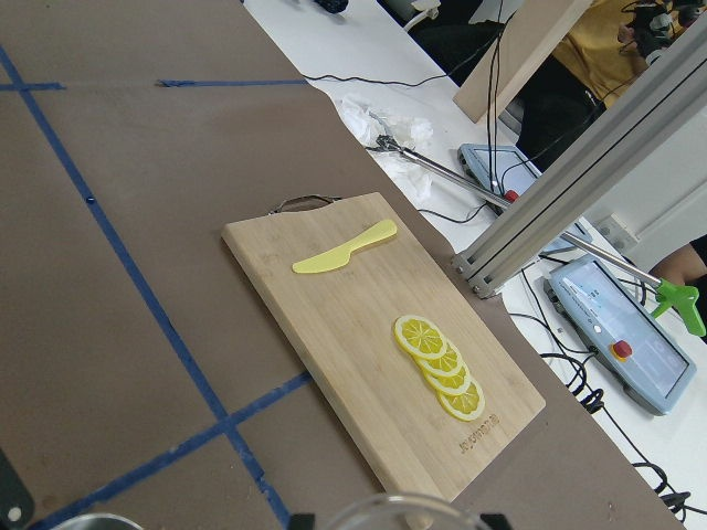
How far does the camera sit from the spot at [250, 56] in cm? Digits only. 75.7
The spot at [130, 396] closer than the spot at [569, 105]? yes
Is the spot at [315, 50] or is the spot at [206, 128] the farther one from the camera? spot at [315, 50]
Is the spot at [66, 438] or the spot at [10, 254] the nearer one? spot at [66, 438]
